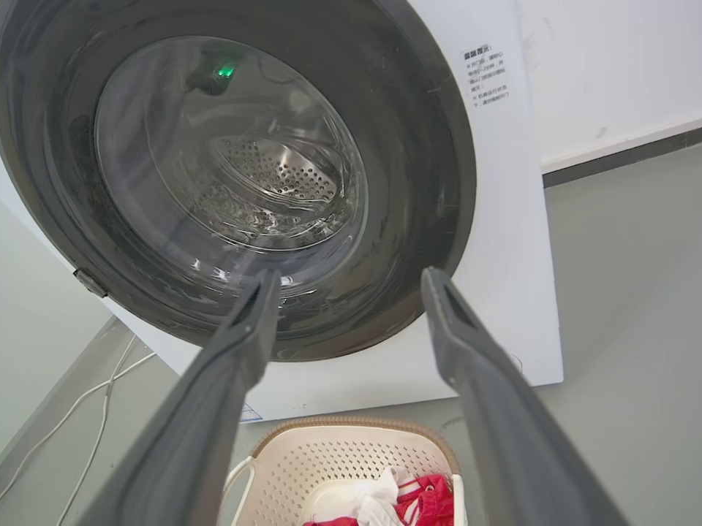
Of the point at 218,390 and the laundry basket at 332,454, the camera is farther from the laundry basket at 332,454.
